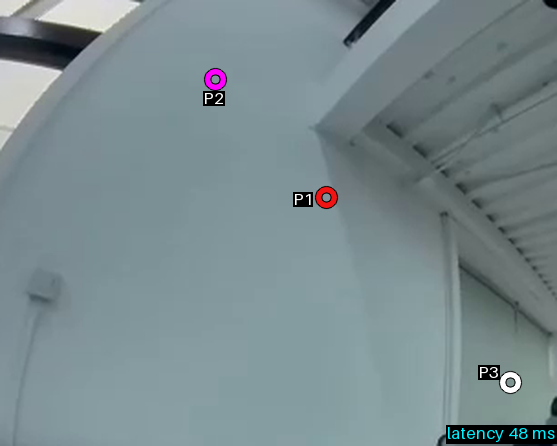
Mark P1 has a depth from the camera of 1.39 m.
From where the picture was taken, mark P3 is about 1.84 m away.
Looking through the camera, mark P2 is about 1.42 m away.
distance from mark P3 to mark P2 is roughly 3.40 m
